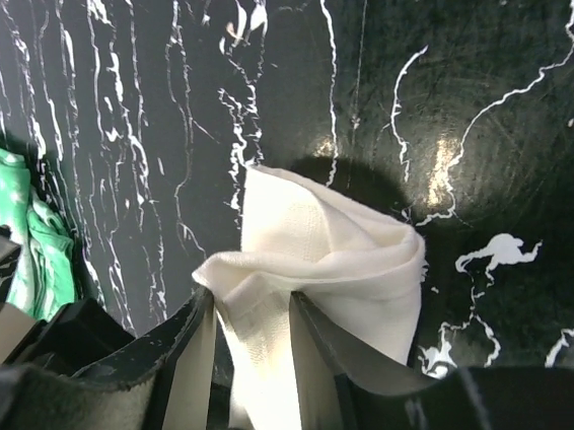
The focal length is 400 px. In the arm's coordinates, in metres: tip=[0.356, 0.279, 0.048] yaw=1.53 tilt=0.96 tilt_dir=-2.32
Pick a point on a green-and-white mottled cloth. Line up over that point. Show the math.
Green-and-white mottled cloth: at (8, 202)
Going straight down, the gripper lands at: (252, 298)
Gap right in the image ≈ -0.374 m
Gap up in the image ≈ -0.015 m (as if seen from straight overhead; perspective puts the point's pixel above the landing spot)
Image right, in the arm's axes = (cos(yaw), sin(yaw)) = (cos(1.53), sin(1.53)) = (0.041, 0.999)
Image up, in the arm's axes = (-sin(yaw), cos(yaw)) = (-0.999, 0.041)
Move = gap right × image right + gap up × image up = -0.374 × (0.041, 0.999) + (-0.015) × (-0.999, 0.041) = (0.000, -0.374) m
Goal = tip + move = (0.356, 0.279) + (0.000, -0.374) = (0.356, -0.095) m
Distance to move = √(0.000² + (-0.374)²) = 0.374 m
Lined up before moving (within 0.02 m)? 0.374 ≥ 0.02, so no
